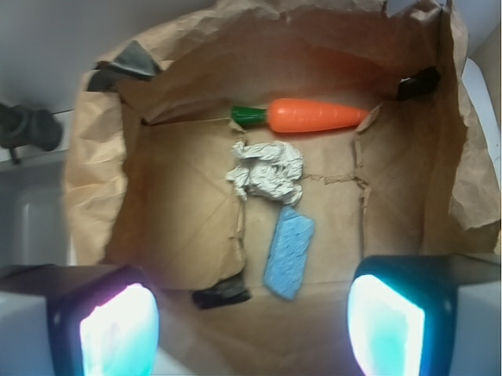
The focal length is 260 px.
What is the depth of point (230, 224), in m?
0.226
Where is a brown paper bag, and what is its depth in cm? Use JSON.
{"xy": [403, 184], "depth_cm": 21.5}
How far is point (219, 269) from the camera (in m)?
0.219
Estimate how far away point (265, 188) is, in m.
0.196
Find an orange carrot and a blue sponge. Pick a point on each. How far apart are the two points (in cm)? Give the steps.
Orange carrot: pixel (288, 115), depth ≈ 21.6 cm
Blue sponge: pixel (293, 234), depth ≈ 20.6 cm
Gap in the image plane ≈ 9.8 cm
Depth gap = 21.6 - 20.6 = 1.0 cm
Distance = sqrt(gap in the image plane^2 + depth gap^2) = sqrt(9.8^2 + 1.0^2) = 9.9 cm
